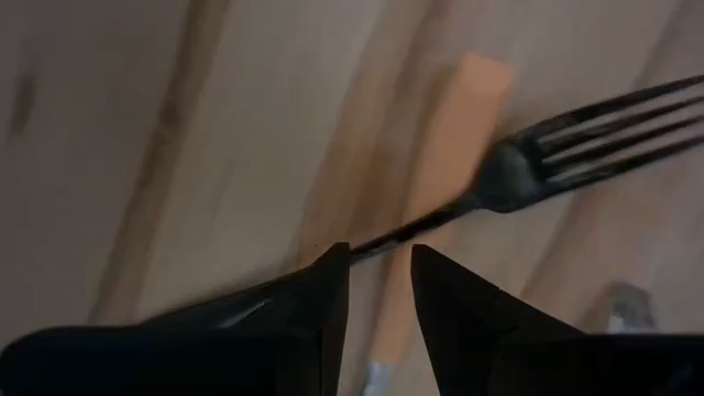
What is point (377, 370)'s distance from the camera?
0.14 m

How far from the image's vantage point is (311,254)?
126 mm

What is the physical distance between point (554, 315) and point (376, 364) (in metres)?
0.07

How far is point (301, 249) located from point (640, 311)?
0.465 feet

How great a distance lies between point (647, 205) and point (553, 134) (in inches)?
2.13

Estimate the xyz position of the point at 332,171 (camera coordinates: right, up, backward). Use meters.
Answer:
(-0.007, 0.010, -0.119)

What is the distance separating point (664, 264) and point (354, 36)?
150 mm

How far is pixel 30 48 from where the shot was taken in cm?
10.3

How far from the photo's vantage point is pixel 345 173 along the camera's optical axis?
120 millimetres

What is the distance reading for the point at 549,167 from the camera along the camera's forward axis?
0.384ft

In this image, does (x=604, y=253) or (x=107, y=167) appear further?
(x=604, y=253)

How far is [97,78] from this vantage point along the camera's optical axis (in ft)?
0.35

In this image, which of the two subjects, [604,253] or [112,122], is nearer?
[112,122]

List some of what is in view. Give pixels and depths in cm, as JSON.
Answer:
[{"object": "black fork", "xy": [550, 143], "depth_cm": 11.7}, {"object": "orange handle", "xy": [462, 131], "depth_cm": 11.3}]

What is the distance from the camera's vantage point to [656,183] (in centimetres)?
13.3

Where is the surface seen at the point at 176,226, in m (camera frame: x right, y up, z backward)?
(-0.060, -0.008, -0.119)

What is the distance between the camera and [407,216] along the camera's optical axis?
125 millimetres

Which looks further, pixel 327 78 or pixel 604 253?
pixel 604 253
